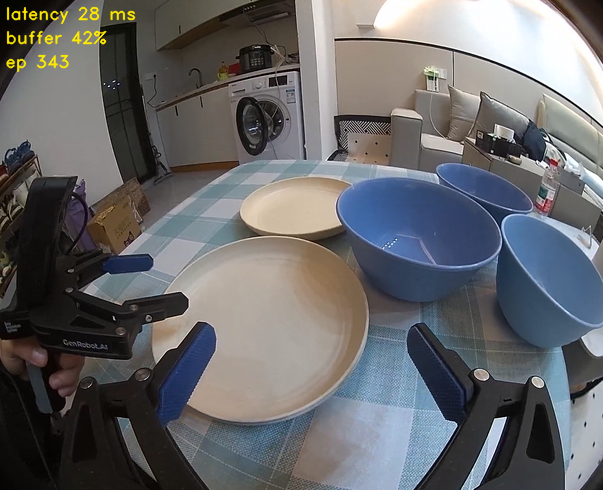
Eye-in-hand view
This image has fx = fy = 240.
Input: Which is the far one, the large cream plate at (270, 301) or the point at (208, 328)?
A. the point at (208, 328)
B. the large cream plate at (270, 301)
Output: B
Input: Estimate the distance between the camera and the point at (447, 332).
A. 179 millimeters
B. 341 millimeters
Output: A
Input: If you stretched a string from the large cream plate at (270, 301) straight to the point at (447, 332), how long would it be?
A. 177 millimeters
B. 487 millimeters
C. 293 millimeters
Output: A
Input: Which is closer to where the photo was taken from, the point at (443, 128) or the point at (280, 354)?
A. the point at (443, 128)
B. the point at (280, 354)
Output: B
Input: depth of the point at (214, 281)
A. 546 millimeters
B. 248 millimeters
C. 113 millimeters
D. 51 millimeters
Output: B
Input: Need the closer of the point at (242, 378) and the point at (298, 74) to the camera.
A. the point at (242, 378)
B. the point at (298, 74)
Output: A
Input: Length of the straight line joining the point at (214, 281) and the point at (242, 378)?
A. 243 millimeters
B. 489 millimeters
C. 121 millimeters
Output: C
